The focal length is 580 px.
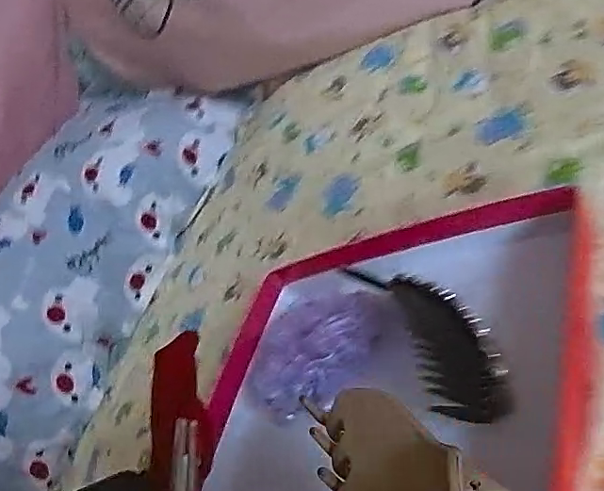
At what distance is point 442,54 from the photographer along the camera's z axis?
42.4 centimetres

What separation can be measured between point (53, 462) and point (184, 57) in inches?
17.17

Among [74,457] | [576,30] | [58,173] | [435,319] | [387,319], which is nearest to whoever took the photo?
[435,319]

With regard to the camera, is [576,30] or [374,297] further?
[576,30]

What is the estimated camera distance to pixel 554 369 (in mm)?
218

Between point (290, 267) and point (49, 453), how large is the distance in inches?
12.31

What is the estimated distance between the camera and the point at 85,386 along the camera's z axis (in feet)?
1.765

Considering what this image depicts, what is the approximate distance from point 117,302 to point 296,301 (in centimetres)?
30.0

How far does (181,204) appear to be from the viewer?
24.49 inches

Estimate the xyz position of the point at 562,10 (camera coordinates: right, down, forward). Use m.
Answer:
(0.163, -0.168, 0.345)

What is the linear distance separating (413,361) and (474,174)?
131mm

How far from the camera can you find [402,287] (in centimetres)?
29.3

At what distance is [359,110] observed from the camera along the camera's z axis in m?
0.465

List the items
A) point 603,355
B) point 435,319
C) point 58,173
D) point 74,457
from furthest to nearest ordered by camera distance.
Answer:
1. point 58,173
2. point 74,457
3. point 435,319
4. point 603,355

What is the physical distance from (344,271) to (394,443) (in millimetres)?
184

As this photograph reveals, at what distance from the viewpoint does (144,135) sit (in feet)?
2.055

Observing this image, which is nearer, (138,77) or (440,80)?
(440,80)

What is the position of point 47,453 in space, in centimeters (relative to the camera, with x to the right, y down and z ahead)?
(-25.2, 17.8, 48.8)

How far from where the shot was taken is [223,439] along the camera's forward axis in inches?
13.29

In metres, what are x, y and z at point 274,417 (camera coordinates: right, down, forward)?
(-0.018, 0.097, 0.323)

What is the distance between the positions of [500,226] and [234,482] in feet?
0.669

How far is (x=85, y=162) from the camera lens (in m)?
0.615
